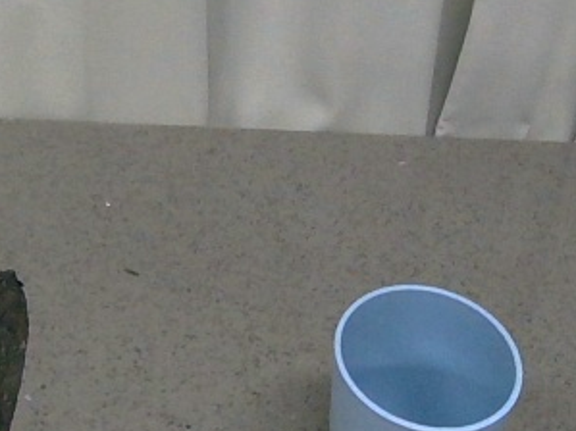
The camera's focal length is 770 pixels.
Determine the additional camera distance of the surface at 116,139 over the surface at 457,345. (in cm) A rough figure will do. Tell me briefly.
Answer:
27 centimeters behind.
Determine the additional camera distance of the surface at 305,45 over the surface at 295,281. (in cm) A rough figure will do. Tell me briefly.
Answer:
10 centimeters behind.
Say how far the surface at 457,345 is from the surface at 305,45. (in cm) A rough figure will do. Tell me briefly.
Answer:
roughly 32 centimeters
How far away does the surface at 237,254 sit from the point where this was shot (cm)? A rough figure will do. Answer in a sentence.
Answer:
Its depth is about 53 centimeters.
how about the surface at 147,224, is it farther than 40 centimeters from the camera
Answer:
yes
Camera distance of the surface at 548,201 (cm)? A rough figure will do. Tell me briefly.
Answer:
Looks like 60 centimeters.
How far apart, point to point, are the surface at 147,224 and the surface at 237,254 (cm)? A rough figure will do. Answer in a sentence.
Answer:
They're about 7 centimeters apart.
